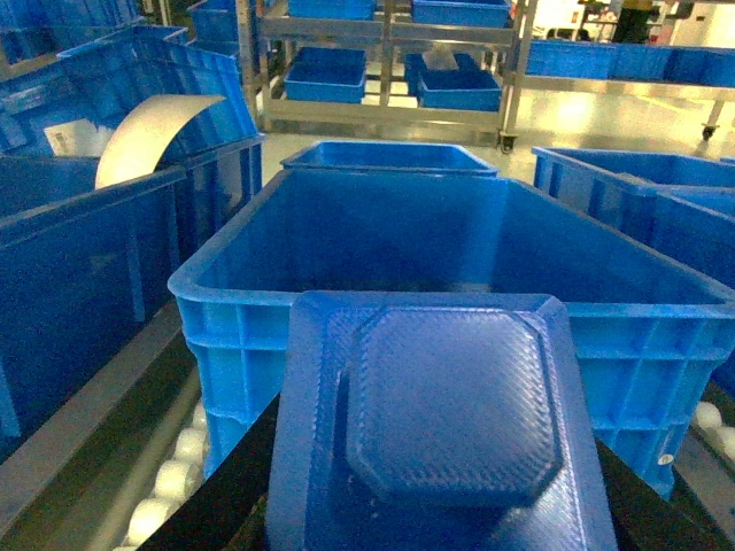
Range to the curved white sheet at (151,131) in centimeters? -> Roughly 56.6 cm.
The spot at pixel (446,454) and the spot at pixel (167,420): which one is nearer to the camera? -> The spot at pixel (446,454).
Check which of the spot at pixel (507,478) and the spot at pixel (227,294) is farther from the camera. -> The spot at pixel (227,294).
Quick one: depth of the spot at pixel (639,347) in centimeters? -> Roughly 24.8 cm.
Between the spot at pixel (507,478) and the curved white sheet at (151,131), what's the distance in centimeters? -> Roughly 62.5 cm.
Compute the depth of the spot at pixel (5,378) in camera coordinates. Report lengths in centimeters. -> Roughly 32.9 cm.
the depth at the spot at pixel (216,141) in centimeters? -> Roughly 76.5 cm.
